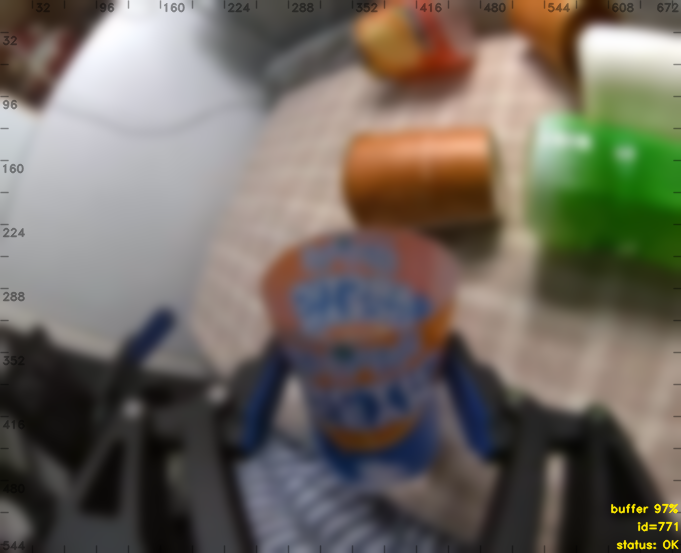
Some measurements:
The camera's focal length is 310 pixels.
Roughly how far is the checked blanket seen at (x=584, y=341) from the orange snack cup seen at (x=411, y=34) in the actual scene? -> The 3D distance between the checked blanket seen at (x=584, y=341) and the orange snack cup seen at (x=411, y=34) comes to 24.7 cm.
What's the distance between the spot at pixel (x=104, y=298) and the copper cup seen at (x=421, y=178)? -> From the spot at pixel (x=104, y=298) to the copper cup seen at (x=421, y=178) it is 54.1 cm.
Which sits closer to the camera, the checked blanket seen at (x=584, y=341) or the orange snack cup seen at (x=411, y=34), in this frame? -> In this photo, of the checked blanket seen at (x=584, y=341) and the orange snack cup seen at (x=411, y=34), the one closer to the camera is the checked blanket.
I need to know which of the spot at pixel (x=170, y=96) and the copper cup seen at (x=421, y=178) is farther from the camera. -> Of the spot at pixel (x=170, y=96) and the copper cup seen at (x=421, y=178), the one sitting further away is the spot at pixel (x=170, y=96).
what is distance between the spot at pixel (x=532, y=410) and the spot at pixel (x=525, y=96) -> Going straight from the spot at pixel (x=532, y=410) to the spot at pixel (x=525, y=96) covers 21.8 cm.
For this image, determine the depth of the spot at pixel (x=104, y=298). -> Measured from the camera, the spot at pixel (x=104, y=298) is 41.7 cm away.
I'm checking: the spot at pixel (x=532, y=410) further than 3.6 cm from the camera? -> Yep.
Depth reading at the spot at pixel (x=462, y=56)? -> Looking through the camera, the spot at pixel (x=462, y=56) is about 19.3 cm away.
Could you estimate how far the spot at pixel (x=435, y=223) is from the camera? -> By my estimate, the spot at pixel (x=435, y=223) is 16.7 cm from the camera.
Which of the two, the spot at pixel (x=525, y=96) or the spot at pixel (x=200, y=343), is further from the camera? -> In this photo, of the spot at pixel (x=525, y=96) and the spot at pixel (x=200, y=343), the more distant one is the spot at pixel (x=200, y=343).
